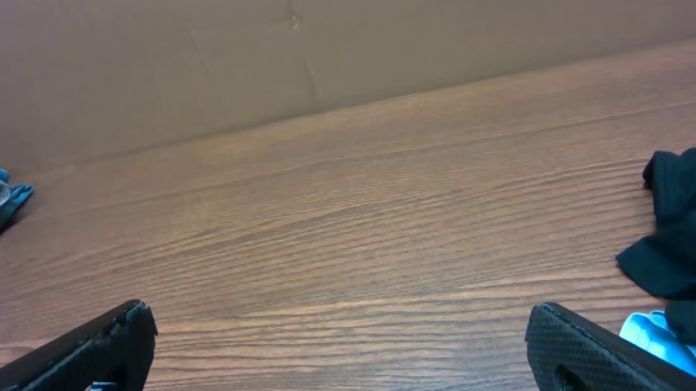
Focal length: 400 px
**Question:** Tell me the gap between the fingertips and the black cloth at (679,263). (in millimetres) A rough figure will do.
**Answer:** 274

